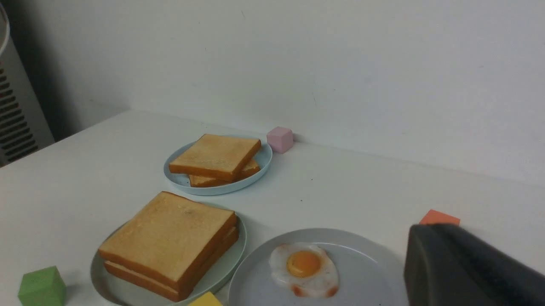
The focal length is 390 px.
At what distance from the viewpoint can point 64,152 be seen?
0.793 m

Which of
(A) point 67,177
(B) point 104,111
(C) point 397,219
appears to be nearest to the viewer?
(C) point 397,219

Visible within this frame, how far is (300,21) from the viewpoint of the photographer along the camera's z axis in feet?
1.993

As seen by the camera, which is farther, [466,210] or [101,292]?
[466,210]

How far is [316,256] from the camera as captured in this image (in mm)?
456

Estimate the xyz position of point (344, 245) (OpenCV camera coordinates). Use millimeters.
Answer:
(78, 105, 473)

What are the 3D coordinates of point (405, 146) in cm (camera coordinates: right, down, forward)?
(20.2, -2.2, 62.7)

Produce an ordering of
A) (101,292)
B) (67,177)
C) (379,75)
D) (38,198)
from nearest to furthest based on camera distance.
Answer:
(101,292) → (379,75) → (38,198) → (67,177)

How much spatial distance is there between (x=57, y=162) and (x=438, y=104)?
69.7 centimetres

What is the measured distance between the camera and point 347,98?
63.6 centimetres

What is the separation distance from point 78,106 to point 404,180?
93.3 cm

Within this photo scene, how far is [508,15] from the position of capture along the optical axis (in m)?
0.464

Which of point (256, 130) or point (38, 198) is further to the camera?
point (256, 130)

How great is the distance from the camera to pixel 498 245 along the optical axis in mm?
454

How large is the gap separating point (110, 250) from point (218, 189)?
7.30 inches

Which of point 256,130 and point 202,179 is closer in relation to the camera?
point 202,179

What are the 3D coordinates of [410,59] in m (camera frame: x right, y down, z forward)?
(0.184, -0.143, 0.550)

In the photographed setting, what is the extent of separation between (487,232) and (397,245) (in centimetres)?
11.1

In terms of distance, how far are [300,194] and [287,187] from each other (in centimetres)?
2.8

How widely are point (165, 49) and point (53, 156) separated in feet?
1.026

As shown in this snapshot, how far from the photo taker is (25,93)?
0.929 meters

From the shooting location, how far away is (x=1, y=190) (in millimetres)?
685

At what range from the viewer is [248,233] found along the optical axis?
1.695ft
